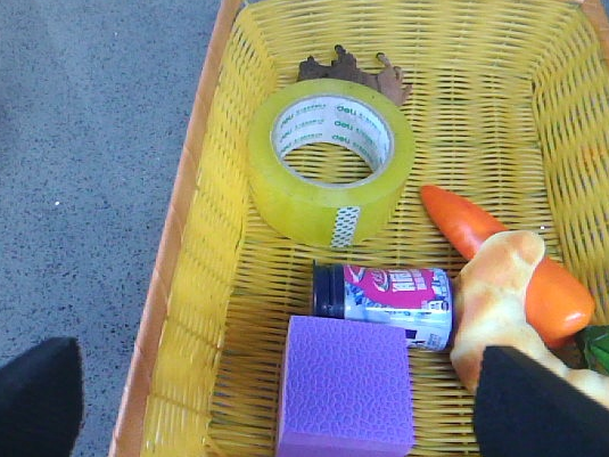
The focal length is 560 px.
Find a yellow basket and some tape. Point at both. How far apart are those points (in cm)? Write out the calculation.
Yellow basket: pixel (525, 111), depth ≈ 44.4 cm
Tape: pixel (343, 113), depth ≈ 40.6 cm
Difference across the image ≈ 14.7 cm
Depth difference = 44.4 - 40.6 = 3.8 cm
Straight-line distance = √(difference across the image² + depth difference²) = √(14.7² + 3.8²) = 15.2 cm
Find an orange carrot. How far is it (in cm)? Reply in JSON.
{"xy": [560, 304], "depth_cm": 32.1}
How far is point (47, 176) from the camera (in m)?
0.434
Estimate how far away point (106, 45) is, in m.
0.509
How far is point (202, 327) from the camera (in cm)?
32.7
